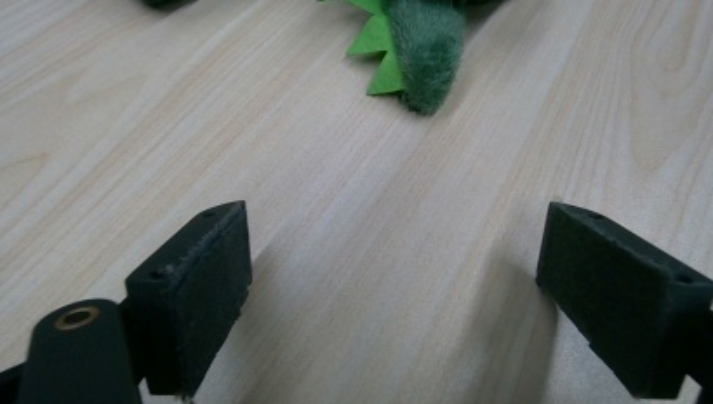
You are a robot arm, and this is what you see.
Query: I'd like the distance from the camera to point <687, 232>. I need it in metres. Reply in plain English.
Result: That's 0.109 m.
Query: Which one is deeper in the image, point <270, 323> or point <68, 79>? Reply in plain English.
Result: I'd go with point <68, 79>.
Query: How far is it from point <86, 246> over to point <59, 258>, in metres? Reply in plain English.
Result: 0.007 m
